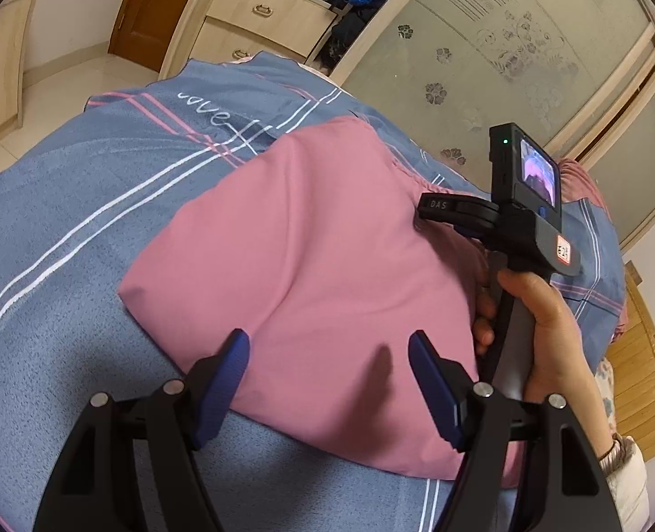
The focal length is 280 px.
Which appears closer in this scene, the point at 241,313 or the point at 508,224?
the point at 241,313

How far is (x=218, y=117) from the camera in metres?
0.243

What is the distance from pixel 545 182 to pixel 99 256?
0.338 m

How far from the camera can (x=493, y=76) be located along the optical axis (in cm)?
65.8

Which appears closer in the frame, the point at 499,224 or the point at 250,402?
the point at 250,402

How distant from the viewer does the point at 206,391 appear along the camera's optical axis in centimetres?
7.4

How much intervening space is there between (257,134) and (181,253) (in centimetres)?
19.6

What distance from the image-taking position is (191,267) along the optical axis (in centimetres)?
11.8

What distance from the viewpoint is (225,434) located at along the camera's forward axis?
118 mm

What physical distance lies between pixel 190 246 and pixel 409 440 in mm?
157

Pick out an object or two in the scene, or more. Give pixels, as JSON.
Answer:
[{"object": "blue striped bedcover", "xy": [79, 228]}]

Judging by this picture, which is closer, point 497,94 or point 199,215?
point 199,215

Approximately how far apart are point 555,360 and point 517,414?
4.76 inches

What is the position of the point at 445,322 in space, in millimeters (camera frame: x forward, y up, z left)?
(179, -40, -83)

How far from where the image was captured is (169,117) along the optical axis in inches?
8.67

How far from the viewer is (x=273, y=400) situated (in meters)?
0.120

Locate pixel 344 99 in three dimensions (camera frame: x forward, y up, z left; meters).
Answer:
(0.550, 0.379, -0.038)

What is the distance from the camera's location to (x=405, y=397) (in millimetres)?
140
